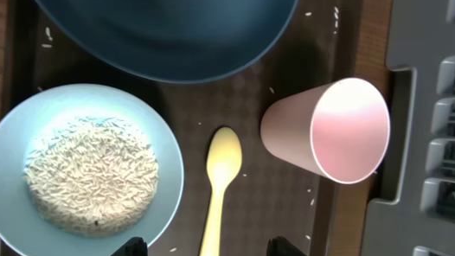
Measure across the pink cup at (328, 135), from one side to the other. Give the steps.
True size: about 7.3 cm
Opposite edges: (313, 89), (343, 182)
Size in the image = sqrt((343 - 313)^2 + (182 - 89)^2) = 98 px
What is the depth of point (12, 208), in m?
0.177
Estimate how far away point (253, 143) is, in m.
0.270
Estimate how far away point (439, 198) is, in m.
0.278
